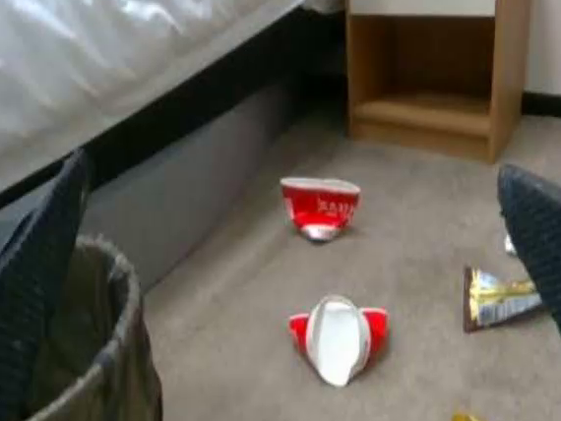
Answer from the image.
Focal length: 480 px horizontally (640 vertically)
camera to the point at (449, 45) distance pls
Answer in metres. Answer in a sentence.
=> Relative to the camera, the point at (449, 45) sits at a depth of 1.397 m.
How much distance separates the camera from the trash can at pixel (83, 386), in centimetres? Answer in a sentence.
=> The trash can at pixel (83, 386) lies at roughly 36.2 cm from the camera.
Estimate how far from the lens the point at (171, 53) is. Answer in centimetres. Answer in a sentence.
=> The range from the camera to the point at (171, 53) is 83.9 cm.
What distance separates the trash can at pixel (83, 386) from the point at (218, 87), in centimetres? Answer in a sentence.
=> Measured in 3D, the distance from the trash can at pixel (83, 386) to the point at (218, 87) is 73.0 cm.
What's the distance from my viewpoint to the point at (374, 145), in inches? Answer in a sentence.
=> From where the picture was taken, the point at (374, 145) is about 52.3 in away.
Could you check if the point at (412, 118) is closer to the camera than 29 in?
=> No
